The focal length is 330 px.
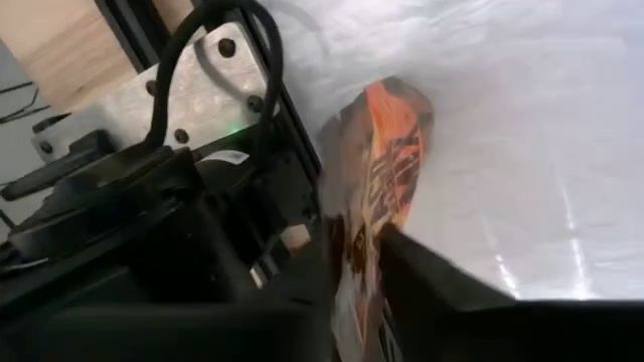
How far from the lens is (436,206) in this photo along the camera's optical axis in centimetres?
20.4

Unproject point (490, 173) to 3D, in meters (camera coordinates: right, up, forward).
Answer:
(0.094, 0.006, 0.185)

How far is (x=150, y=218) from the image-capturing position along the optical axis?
8.6cm

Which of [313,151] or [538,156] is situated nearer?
[538,156]

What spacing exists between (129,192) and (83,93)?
0.192m

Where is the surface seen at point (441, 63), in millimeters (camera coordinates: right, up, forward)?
(60, 62, 167)

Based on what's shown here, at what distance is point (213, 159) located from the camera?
180 mm

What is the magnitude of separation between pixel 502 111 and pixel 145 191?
0.549ft

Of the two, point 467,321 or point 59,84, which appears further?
point 59,84

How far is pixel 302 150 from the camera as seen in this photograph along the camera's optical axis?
201 mm

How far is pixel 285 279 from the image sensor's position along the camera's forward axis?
68mm

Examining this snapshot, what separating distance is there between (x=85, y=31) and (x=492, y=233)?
11.33 inches

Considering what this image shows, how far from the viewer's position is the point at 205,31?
0.178 metres

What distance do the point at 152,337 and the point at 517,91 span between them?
183mm

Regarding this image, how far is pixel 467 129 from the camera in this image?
0.177 metres

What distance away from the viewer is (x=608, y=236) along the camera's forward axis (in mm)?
181

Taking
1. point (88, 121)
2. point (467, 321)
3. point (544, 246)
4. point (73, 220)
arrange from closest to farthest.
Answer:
point (467, 321) < point (73, 220) < point (544, 246) < point (88, 121)
